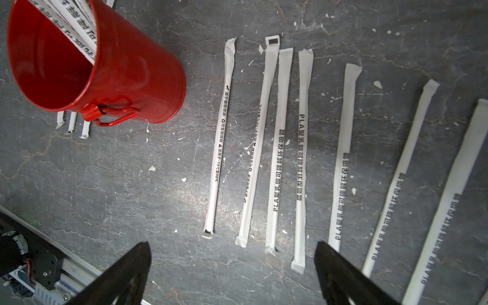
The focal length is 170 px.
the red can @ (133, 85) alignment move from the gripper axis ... Left 9.1cm; up 7.0cm.
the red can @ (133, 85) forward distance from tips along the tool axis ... 9.5cm.
